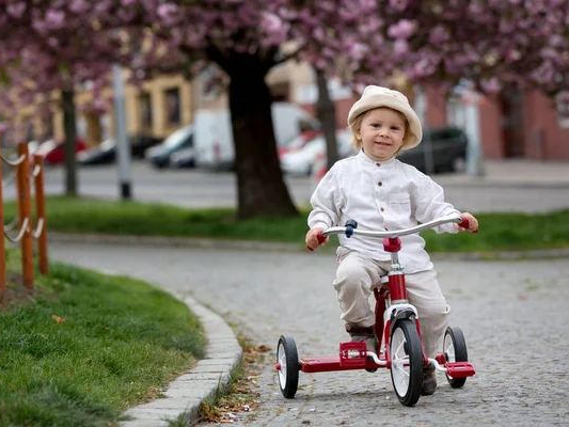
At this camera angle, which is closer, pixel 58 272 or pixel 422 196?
pixel 422 196

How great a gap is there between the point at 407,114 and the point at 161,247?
1189 cm

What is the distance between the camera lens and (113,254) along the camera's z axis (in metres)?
16.8

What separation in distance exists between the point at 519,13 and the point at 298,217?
15.4 ft

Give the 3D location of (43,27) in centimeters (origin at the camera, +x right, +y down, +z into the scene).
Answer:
(-340, -263, 1762)

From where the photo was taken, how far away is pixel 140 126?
72.1 meters

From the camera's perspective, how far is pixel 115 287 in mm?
10939

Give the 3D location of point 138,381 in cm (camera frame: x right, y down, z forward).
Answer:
(-74, 86, 636)

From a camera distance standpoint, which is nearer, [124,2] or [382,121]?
[382,121]

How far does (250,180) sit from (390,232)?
13751 millimetres

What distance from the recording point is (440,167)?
3669 centimetres

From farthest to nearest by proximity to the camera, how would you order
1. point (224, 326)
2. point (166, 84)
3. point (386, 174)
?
point (166, 84)
point (224, 326)
point (386, 174)

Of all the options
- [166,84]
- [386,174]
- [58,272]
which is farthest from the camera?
[166,84]

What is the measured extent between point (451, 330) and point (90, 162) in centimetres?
5253

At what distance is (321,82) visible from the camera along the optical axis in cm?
2456

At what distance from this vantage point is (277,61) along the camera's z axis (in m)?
19.6

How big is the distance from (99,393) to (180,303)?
4.81 metres

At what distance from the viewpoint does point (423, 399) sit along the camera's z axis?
6.30 meters

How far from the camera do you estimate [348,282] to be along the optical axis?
6.17 metres

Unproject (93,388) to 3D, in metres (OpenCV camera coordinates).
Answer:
(-0.89, 0.82, 5.84)

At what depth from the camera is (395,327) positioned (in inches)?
238

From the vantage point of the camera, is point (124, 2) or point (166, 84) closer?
point (124, 2)

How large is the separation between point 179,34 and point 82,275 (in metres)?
7.16
